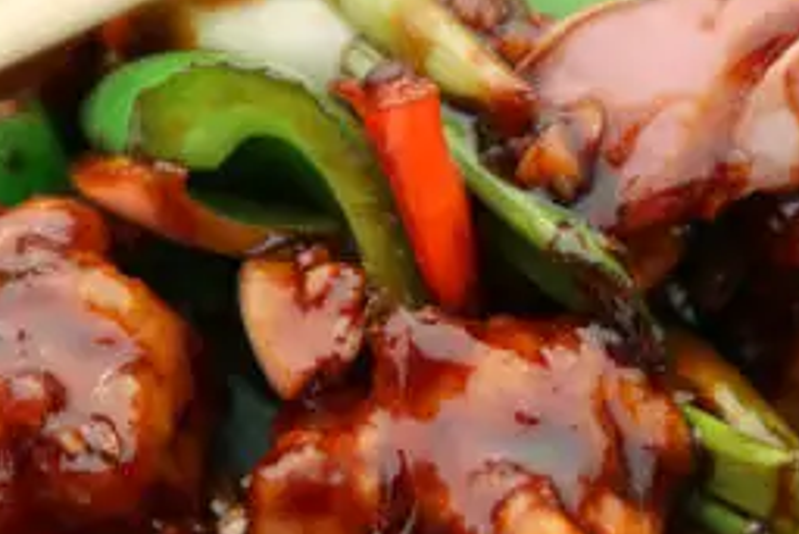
need distance the point at (391, 7) to the red chili pepper at pixel (419, 179)
Report lengths in m. Reply in plain English.
Answer: The segment joining the point at (391, 7) and the red chili pepper at pixel (419, 179) has a length of 0.026 metres.
distance camera the red chili pepper at pixel (419, 179)
Report lengths in m. Reply in plain English.
Answer: From where the picture was taken, the red chili pepper at pixel (419, 179) is about 0.260 metres away.
What's the distance from my viewpoint to the point at (706, 335) in m? Reply in plain English.
Answer: The distance from the camera to the point at (706, 335) is 0.279 metres.
Estimate the distance from the camera to the point at (744, 401). Report lengths in m. Reply in plain English.
Answer: The distance between the lens and the point at (744, 401) is 0.268 metres.
What depth does the camera see the point at (344, 185) at in m? Reply in plain English.
Answer: The distance from the camera to the point at (344, 185) is 0.268 metres.
Along the viewing direction, how far away is the point at (391, 7) in m? Reply in plain English.
Answer: From the viewpoint of this photo, the point at (391, 7) is 0.279 metres away.
How far is the point at (344, 185) from the point at (706, 335) in m? Reply in plain English.
Answer: The straight-line distance between the point at (344, 185) and the point at (706, 335) is 0.042 metres.
